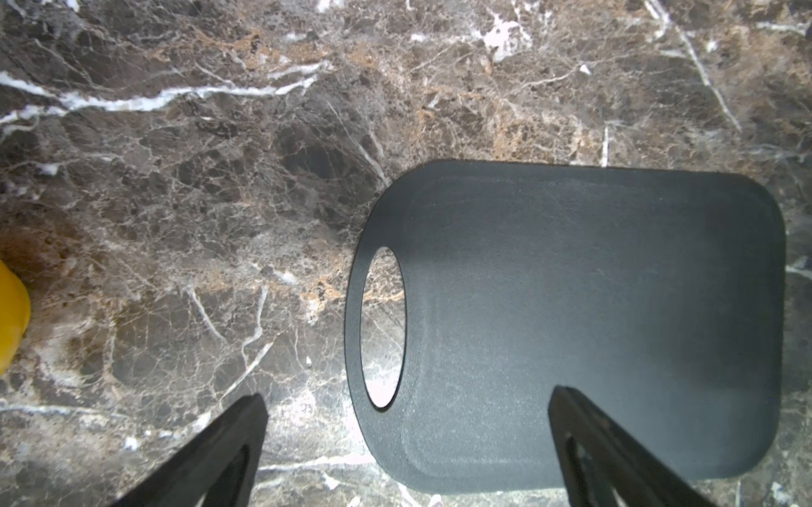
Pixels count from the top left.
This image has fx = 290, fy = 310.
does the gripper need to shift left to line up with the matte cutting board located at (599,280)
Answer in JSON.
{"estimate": false}
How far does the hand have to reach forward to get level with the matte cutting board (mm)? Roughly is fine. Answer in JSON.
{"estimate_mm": 108}
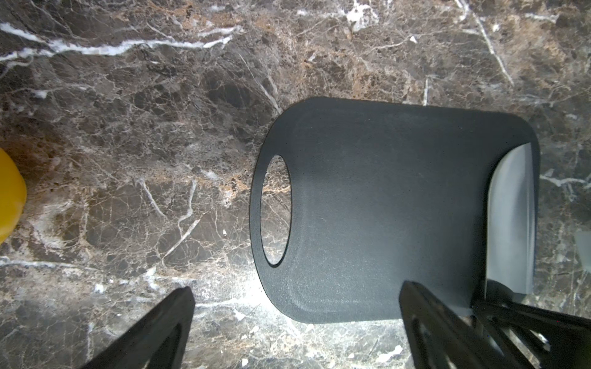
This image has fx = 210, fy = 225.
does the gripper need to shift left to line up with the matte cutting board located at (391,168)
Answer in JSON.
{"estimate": false}
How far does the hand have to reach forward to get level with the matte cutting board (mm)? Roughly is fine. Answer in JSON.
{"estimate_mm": 135}
